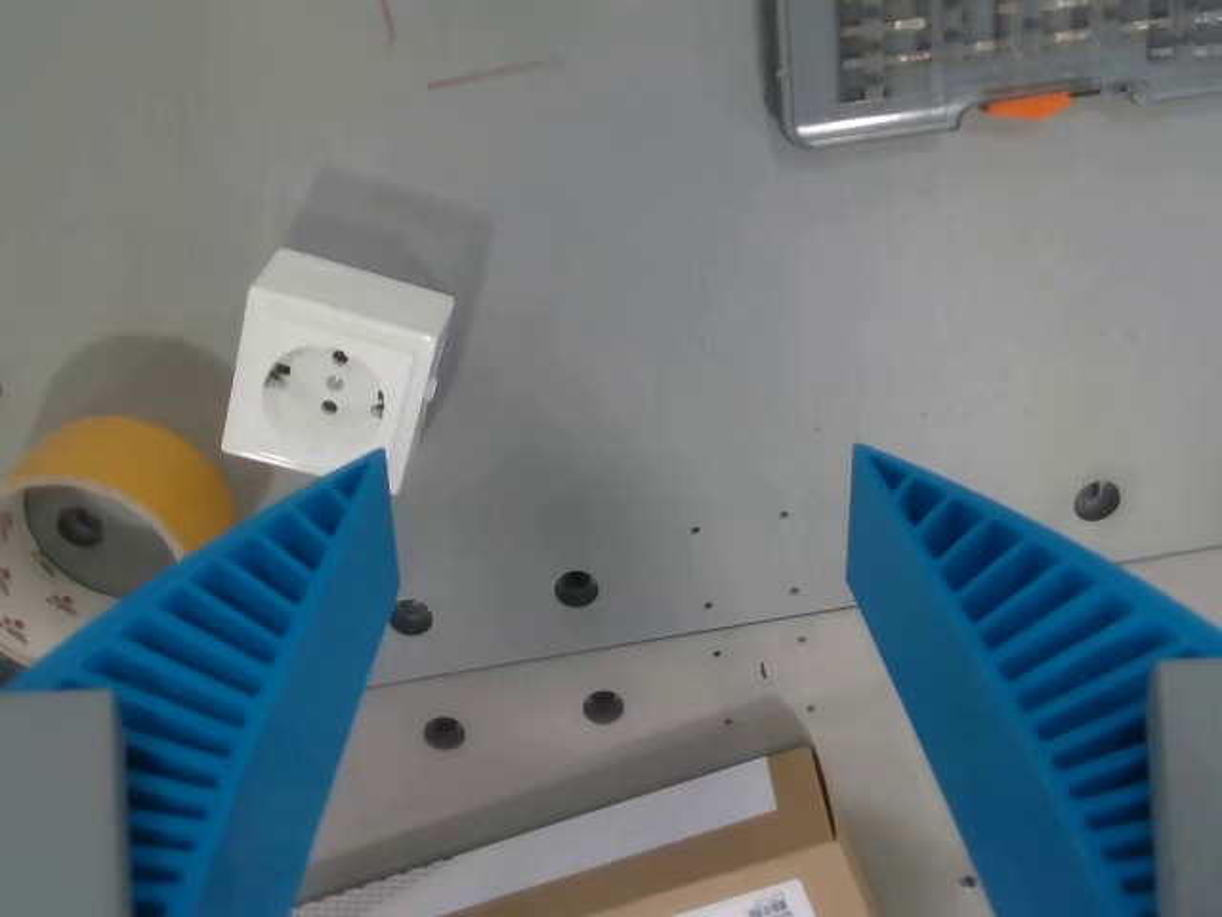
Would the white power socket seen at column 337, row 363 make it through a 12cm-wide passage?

Yep.

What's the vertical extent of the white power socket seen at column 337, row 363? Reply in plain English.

The white power socket seen at column 337, row 363 rises 5.0cm from the work surface.

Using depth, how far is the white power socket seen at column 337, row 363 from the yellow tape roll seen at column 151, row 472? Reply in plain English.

The vector from the white power socket seen at column 337, row 363 to the yellow tape roll seen at column 151, row 472 has a length of 8.0cm.

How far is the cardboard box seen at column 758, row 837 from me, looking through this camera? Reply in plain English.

The cardboard box seen at column 758, row 837 is at a depth of 46.8cm.

